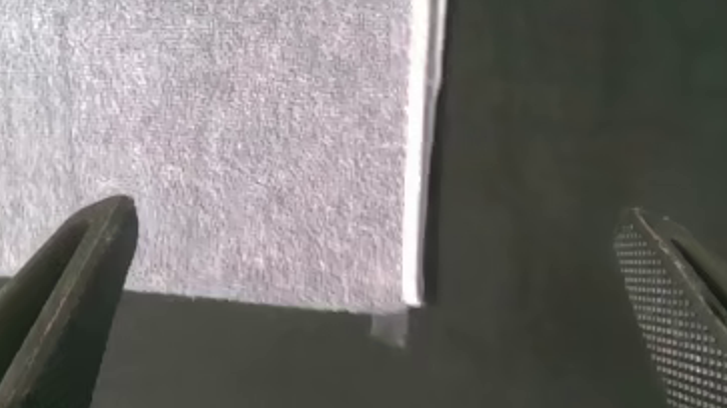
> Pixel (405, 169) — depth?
Measured from the camera, pixel (405, 169) is 23.1 centimeters away.
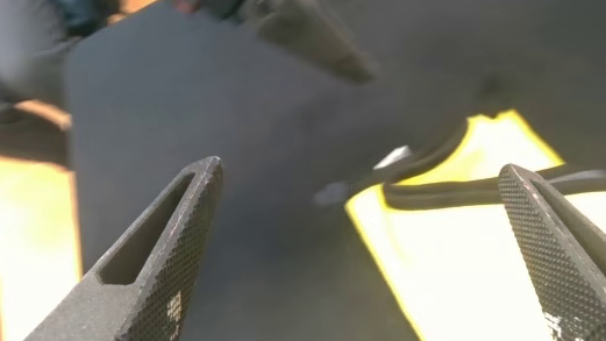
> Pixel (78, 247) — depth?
Measured from the camera, pixel (78, 247) is 34.7 centimeters away.
